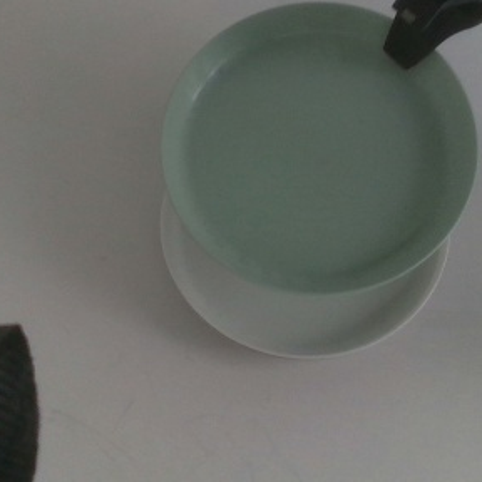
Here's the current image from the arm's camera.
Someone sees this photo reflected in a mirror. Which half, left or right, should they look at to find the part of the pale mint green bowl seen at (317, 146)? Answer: Left.
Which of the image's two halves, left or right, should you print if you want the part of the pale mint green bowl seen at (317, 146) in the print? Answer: Right.
